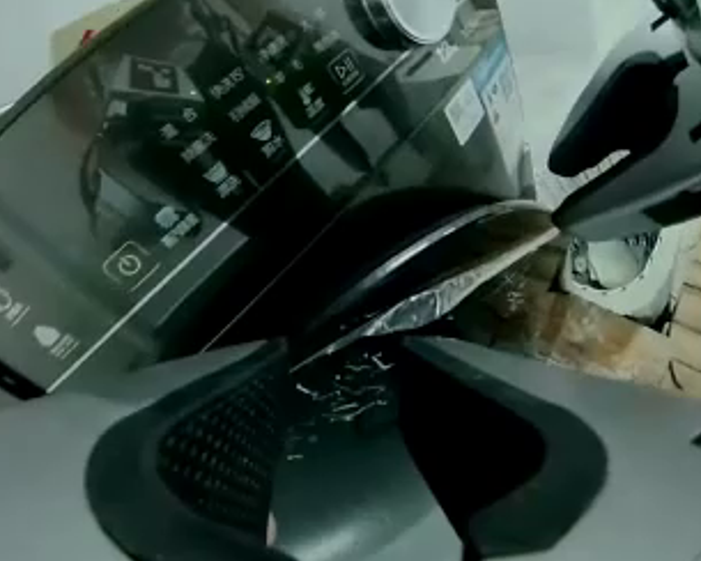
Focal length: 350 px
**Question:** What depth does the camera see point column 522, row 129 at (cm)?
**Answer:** about 29.3cm

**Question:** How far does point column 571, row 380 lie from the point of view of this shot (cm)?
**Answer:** about 7.2cm

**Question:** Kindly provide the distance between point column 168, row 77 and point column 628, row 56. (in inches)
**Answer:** about 9.1in

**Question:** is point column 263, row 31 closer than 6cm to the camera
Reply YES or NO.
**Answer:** NO

